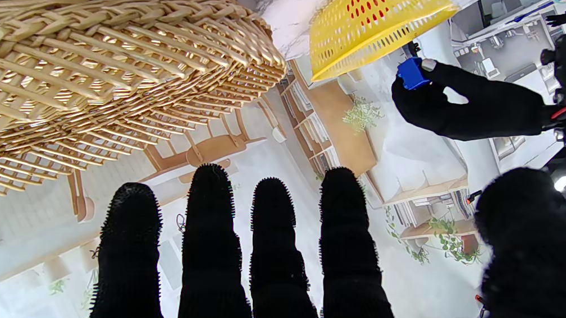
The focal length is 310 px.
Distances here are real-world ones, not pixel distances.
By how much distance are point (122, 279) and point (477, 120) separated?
372 millimetres

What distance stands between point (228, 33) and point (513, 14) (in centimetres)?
280.9

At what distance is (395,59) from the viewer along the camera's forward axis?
1.205m

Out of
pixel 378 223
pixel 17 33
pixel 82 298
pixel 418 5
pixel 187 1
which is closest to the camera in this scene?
pixel 17 33

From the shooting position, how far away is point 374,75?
1.150m

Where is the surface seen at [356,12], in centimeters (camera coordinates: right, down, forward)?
(7.9, -15.7, 33.1)

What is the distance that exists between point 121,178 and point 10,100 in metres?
0.535

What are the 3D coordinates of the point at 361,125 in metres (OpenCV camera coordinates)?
(0.286, -0.120, 1.116)

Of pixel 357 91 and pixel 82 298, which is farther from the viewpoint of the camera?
pixel 357 91

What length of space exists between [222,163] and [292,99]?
380mm

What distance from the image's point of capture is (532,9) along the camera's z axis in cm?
216.9

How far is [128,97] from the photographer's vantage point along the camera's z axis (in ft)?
1.093

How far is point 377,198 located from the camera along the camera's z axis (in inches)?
43.09

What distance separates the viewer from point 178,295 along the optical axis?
61.2 centimetres

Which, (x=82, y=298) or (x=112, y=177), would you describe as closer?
(x=82, y=298)

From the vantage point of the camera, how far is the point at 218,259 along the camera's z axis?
9.5 cm

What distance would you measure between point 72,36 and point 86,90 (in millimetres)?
29

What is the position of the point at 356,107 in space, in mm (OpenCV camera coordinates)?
(265, -186, 1114)

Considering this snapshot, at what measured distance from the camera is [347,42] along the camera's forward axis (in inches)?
13.12

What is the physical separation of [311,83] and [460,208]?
31.76 inches

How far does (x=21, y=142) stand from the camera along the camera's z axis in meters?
0.285

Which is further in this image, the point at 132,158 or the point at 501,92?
the point at 132,158

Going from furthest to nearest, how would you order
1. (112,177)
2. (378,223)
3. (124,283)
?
(378,223) → (112,177) → (124,283)
